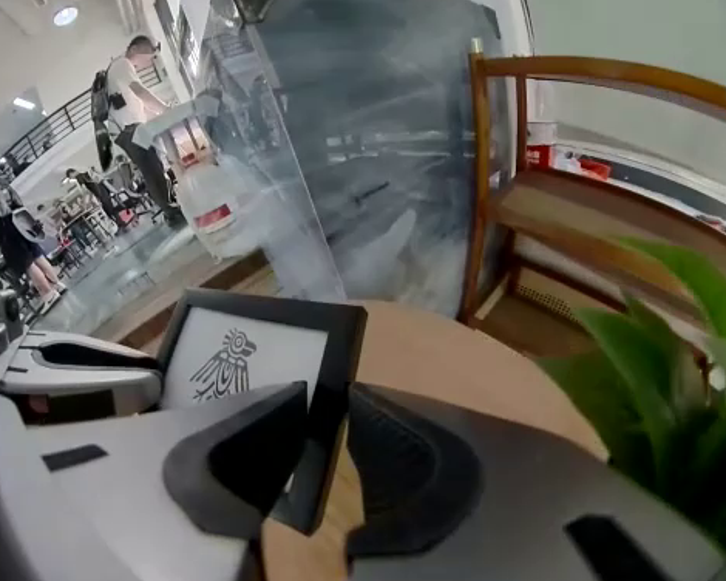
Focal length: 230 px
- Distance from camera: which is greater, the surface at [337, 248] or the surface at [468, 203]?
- The surface at [468, 203].
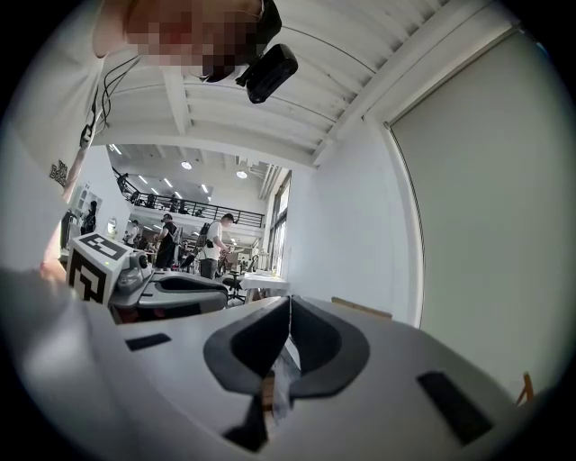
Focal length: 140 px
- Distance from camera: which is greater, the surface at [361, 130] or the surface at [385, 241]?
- The surface at [361, 130].
